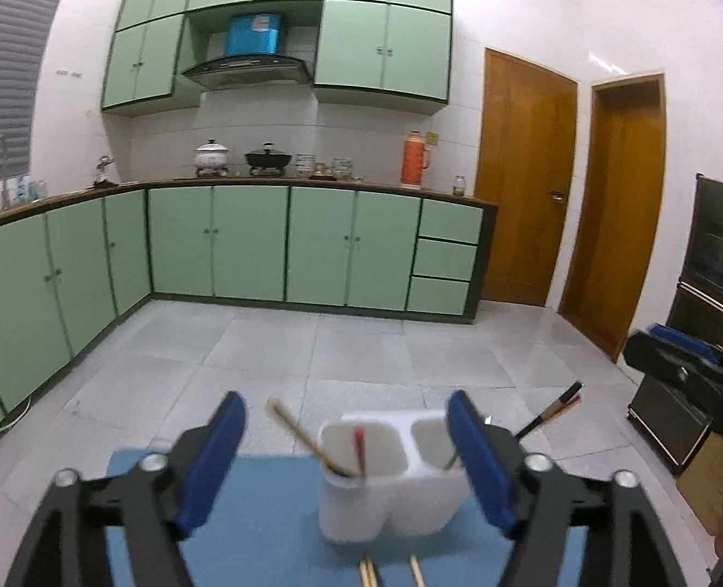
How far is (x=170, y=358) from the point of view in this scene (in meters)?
1.384

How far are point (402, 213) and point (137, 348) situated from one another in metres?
1.617

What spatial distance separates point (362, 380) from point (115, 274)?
1.472 metres

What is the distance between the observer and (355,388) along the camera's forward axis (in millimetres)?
1378

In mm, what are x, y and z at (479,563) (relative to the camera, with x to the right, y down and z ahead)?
(128, 276, 246)

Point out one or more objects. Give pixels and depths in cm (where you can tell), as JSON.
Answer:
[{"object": "pale wooden chopstick", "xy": [299, 435]}, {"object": "white two-compartment plastic utensil holder", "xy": [384, 500], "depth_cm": 23.9}, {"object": "red-tipped chopstick", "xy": [359, 443]}, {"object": "blue rectangular mat", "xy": [259, 555], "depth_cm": 24.0}]

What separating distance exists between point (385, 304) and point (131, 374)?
148.0 cm

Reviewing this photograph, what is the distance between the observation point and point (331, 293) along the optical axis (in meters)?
2.022

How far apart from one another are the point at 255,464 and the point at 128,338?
160.1 cm

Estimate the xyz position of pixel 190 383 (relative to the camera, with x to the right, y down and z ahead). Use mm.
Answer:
(-720, 375, 1241)

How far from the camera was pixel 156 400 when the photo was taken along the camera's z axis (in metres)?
1.101

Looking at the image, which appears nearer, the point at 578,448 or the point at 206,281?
the point at 578,448

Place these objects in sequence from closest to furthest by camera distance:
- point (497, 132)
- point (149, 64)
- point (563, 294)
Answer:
1. point (149, 64)
2. point (497, 132)
3. point (563, 294)

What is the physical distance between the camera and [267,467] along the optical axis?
352 mm

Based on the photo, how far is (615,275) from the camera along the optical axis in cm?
201.6

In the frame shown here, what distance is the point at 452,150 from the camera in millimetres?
2261

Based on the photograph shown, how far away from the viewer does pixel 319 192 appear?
1.804m

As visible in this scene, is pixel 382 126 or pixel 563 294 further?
pixel 563 294
